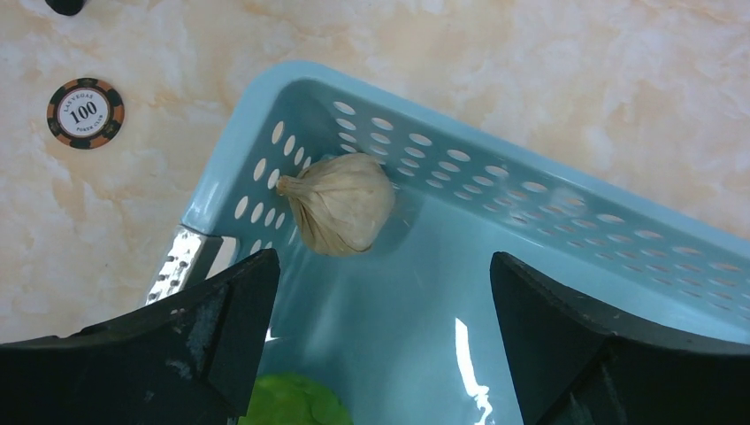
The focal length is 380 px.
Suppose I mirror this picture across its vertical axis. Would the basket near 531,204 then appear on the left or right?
Left.
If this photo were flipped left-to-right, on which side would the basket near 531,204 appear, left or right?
Left.
